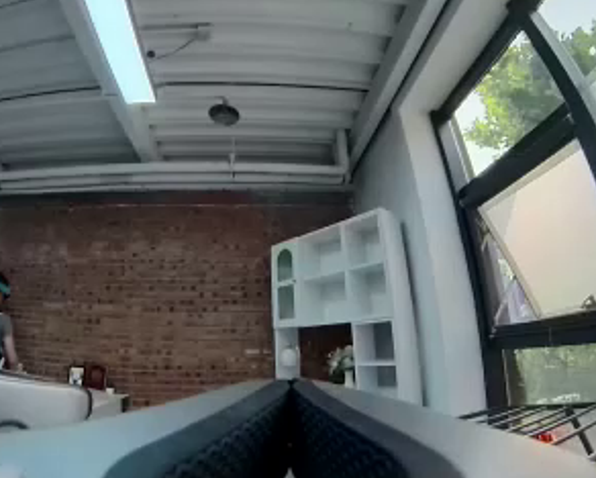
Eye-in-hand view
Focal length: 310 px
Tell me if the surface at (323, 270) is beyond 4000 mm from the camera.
No
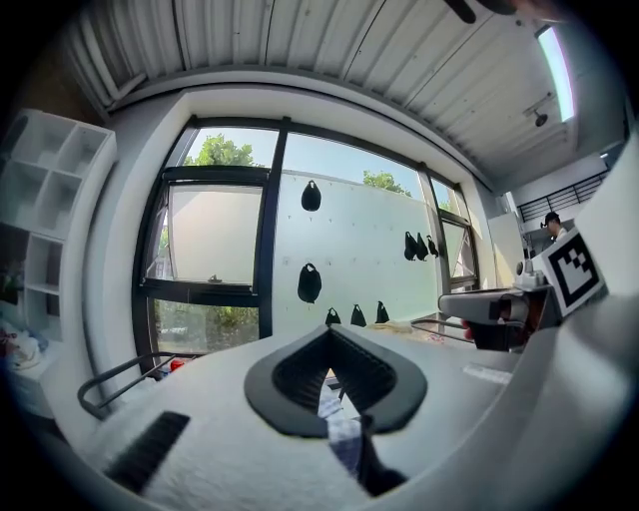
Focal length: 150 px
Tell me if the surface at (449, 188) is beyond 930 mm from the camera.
Yes
